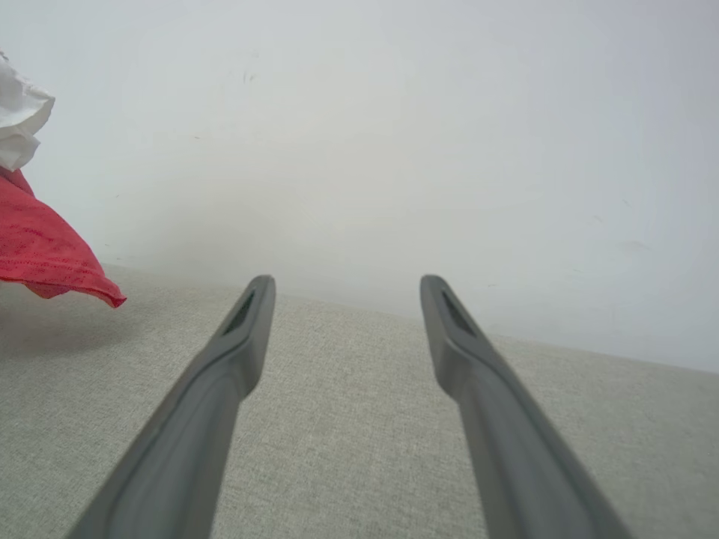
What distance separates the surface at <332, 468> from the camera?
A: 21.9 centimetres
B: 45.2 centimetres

A: 21.9 centimetres

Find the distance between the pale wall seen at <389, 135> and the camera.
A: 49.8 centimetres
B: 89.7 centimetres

A: 49.8 centimetres

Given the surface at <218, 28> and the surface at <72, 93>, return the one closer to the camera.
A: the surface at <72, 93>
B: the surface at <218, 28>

B: the surface at <218, 28>

